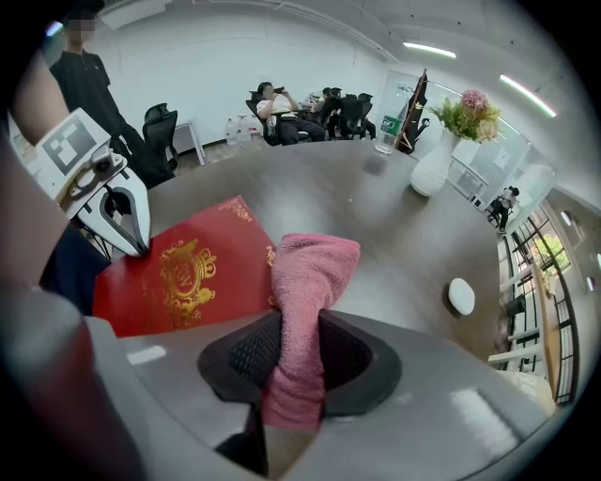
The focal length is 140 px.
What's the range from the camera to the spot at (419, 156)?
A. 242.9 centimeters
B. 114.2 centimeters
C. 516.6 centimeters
A.
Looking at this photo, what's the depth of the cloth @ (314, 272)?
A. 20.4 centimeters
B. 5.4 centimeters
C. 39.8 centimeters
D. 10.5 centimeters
D.
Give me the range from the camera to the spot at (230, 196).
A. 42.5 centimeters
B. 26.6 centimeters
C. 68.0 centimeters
B.
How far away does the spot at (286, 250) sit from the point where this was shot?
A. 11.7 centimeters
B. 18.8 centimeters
A.
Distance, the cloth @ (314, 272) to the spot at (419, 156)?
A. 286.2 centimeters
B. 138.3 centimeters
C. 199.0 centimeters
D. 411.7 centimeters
D.
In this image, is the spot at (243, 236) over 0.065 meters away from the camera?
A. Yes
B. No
A.
